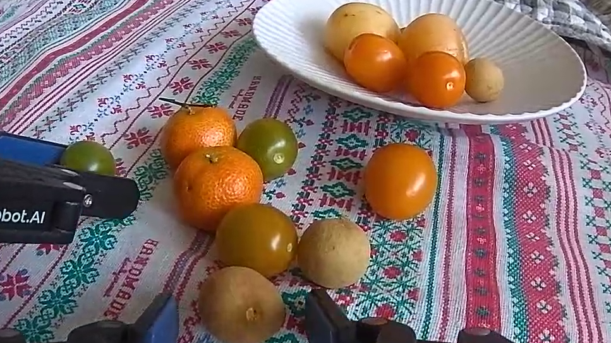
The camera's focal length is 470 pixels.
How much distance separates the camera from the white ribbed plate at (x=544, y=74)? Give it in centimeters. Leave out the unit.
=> 23.8
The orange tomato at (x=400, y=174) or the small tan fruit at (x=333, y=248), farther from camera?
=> orange tomato
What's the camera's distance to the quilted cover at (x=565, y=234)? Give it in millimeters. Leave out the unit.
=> 183
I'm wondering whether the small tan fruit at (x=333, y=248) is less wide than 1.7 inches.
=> yes
